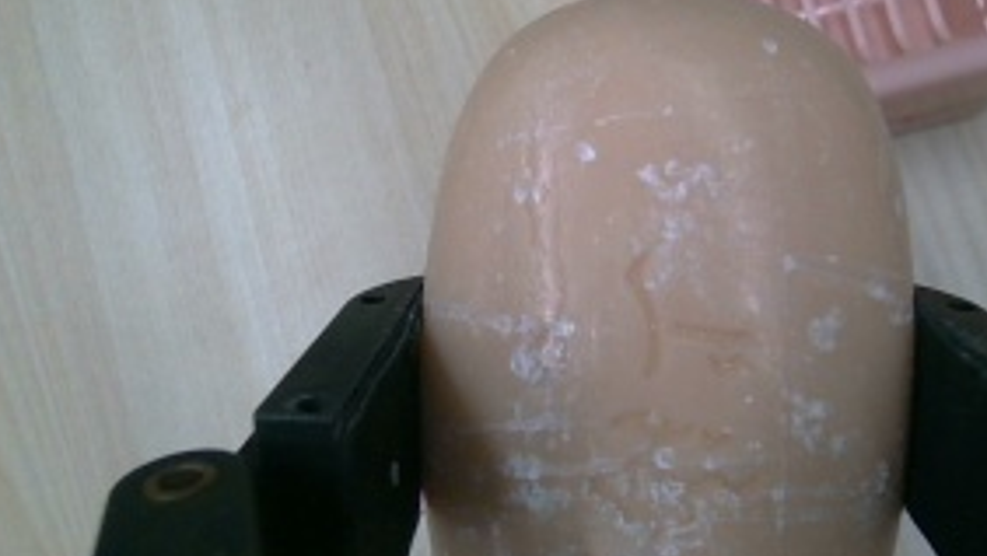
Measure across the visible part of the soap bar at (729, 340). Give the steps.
Actual span: about 4.9 cm
Endpoints: (425, 340), (908, 340)
Span in pixels = 908 - 425 = 483 px
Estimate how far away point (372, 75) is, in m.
0.19
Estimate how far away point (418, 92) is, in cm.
18.6
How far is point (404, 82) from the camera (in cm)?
18.7
